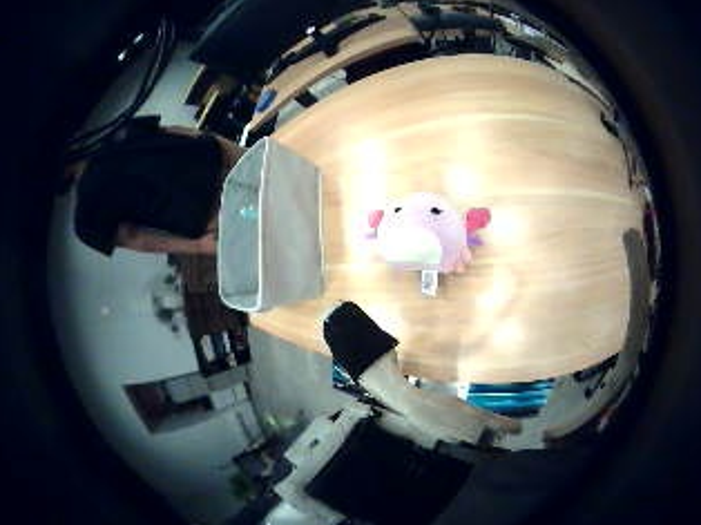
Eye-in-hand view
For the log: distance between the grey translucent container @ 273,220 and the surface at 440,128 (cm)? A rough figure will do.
35 cm

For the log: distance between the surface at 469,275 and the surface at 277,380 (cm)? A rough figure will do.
241 cm

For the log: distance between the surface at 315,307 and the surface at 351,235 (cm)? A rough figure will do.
19 cm

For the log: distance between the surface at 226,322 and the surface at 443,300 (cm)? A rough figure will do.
256 cm

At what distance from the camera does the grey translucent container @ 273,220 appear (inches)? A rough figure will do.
10 in

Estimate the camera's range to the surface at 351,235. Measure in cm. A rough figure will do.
34 cm

